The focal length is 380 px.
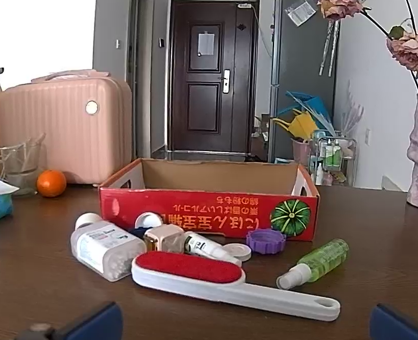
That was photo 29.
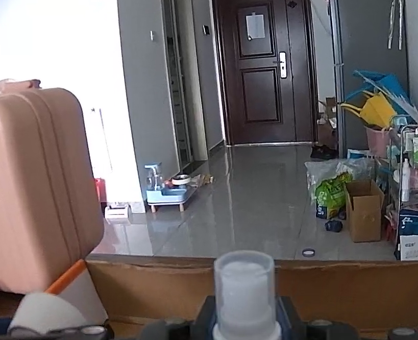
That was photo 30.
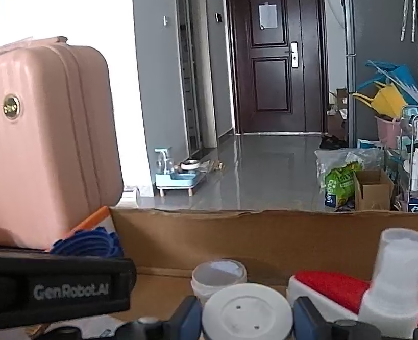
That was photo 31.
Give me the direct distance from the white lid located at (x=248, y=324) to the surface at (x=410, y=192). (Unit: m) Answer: 1.870 m
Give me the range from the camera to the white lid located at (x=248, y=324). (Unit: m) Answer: 0.126 m
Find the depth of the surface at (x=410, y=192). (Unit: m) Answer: 1.713 m
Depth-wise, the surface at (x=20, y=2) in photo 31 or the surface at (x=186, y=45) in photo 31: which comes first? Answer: the surface at (x=20, y=2) in photo 31
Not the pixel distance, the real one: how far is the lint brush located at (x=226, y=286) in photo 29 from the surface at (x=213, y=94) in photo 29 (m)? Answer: 4.898 m
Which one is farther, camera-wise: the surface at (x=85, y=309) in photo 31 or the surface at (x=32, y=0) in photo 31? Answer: the surface at (x=32, y=0) in photo 31
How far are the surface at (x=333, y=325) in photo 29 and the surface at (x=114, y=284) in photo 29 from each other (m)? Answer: 0.254 m
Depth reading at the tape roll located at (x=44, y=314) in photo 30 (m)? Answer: 0.173 m
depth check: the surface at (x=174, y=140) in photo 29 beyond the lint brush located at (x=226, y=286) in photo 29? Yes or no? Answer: yes
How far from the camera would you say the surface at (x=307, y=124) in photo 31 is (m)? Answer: 4.614 m
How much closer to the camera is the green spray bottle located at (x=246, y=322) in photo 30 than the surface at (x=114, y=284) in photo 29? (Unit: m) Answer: 0.334 m
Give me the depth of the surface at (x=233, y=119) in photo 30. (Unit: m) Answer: 4.848 m
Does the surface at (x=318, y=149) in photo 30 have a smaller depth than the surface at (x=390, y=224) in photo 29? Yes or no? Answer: no
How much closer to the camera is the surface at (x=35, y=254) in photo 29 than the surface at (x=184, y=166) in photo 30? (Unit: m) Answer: 3.358 m
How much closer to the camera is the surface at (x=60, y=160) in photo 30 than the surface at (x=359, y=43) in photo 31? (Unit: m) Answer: 2.178 m
